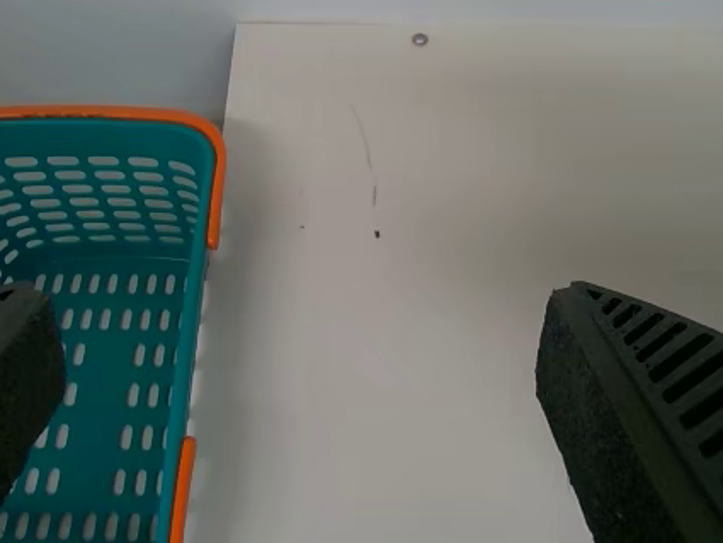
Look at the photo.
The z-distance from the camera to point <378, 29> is 0.613 metres.
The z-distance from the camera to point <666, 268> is 0.510 metres.
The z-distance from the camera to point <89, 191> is 0.584 metres.
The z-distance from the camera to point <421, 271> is 0.504 metres.
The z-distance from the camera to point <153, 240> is 0.645 metres.
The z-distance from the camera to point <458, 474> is 0.440 metres.
